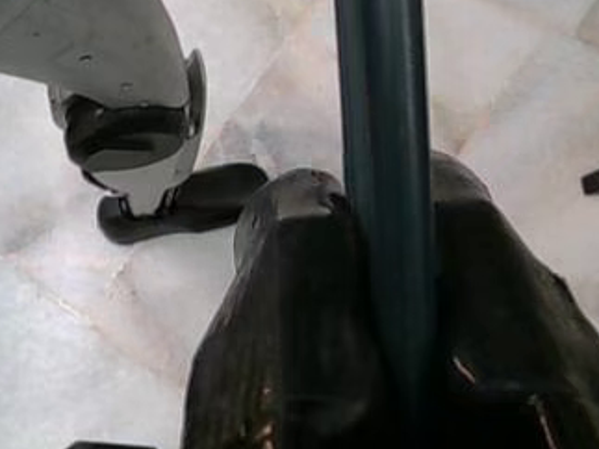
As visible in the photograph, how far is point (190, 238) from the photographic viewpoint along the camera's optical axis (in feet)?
2.75

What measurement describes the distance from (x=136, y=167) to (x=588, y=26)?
59.8 cm

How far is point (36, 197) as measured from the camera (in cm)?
87.4

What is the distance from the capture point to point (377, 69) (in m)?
0.07

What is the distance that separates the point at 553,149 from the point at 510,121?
0.188 feet

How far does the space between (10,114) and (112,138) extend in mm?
494

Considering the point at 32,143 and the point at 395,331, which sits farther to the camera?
the point at 32,143

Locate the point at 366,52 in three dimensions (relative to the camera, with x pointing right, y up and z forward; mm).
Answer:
(6, 15, 66)

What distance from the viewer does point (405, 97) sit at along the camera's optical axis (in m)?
0.07

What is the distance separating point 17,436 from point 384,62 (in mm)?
827

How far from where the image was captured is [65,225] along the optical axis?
85.9 cm

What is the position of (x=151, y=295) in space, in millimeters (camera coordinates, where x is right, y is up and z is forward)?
(-164, -78, 823)

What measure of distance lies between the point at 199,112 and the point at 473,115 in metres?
0.41

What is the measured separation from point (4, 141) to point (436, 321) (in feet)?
3.02

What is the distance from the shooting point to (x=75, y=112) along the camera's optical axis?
46.5cm

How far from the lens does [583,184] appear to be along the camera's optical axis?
2.674ft

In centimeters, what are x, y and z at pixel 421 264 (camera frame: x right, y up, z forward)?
(1.1, -0.4, 6.7)

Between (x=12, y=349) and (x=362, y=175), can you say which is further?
(x=12, y=349)

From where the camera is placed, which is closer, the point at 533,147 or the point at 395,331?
the point at 395,331

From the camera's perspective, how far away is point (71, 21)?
13.82 inches

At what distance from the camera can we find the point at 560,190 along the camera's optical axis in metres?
0.82
